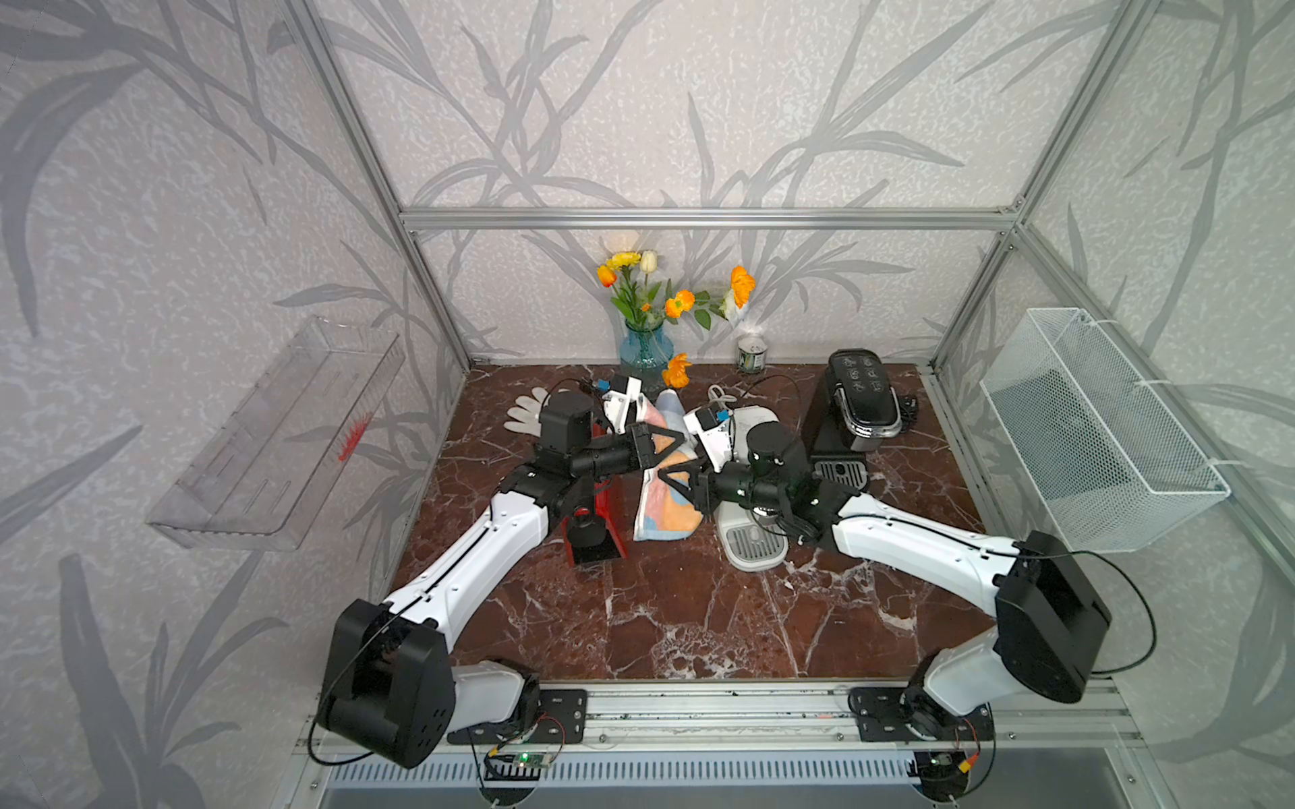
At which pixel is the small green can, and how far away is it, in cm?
(752, 352), 118.0 cm
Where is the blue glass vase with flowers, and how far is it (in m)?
(645, 348), 1.068 m
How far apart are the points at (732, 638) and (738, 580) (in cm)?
10.1
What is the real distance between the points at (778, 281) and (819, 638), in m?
0.722
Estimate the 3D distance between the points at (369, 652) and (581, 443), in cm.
30.1
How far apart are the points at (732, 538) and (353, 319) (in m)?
0.777
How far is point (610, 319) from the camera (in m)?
1.179
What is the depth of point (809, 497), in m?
0.632
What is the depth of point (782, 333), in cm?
122.0
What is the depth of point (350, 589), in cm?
85.6
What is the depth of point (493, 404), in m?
1.161
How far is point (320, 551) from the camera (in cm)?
79.2
